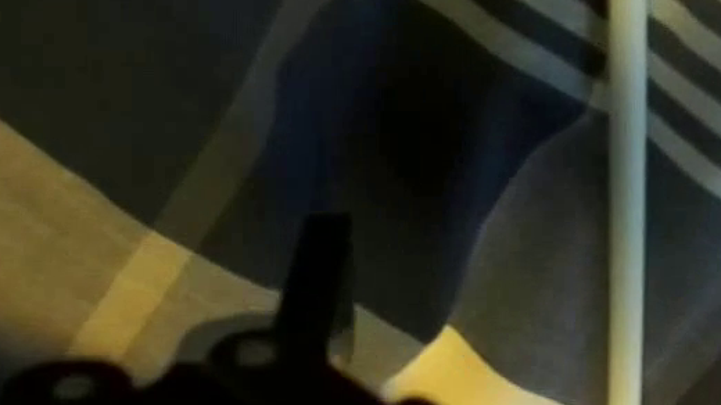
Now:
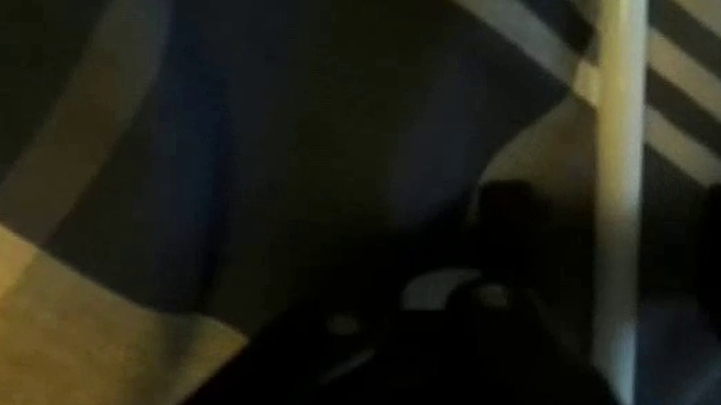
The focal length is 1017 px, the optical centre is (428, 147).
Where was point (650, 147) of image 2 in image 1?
[651, 139]
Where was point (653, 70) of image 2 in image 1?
[652, 81]
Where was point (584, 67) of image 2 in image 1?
[597, 86]
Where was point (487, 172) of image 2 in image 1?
[521, 170]
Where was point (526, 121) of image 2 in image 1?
[552, 132]
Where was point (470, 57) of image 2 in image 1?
[504, 89]
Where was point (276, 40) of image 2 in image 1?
[355, 89]
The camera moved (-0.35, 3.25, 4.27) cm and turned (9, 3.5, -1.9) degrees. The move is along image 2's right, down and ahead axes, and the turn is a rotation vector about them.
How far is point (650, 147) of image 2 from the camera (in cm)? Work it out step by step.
In image 1: (651, 139)
Lens distortion: small
Corrected for the turn = (651, 139) rotated by (-9, -3.5, 1.9) degrees = (586, 305)
Parallax in y = 305 − 147 = 158 px
Pixels from centre = 305 − 147 = 158 px
Depth = (focal length × move down − pixels from centre × move ahead) / parallax = (1017 × 3.25 − 158 × 4.27) / 158 = (3305.25 − 674.66) / 158 = 2630.59 / 158 = 16.6 cm
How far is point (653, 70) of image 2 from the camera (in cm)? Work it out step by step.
In image 1: (652, 81)
Lens distortion: small
Corrected for the turn = (652, 81) rotated by (-9, -3.5, 1.9) degrees = (587, 247)
Parallax in y = 247 − 70 = 177 px
Pixels from centre = 247 − 147 = 100 px
Depth = (focal length × move down − pixels from centre × move ahead) / parallax = (1017 × 3.25 − 100 × 4.27) / 177 = (3305.25 − 427) / 177 = 2878.25 / 177 = 16.3 cm
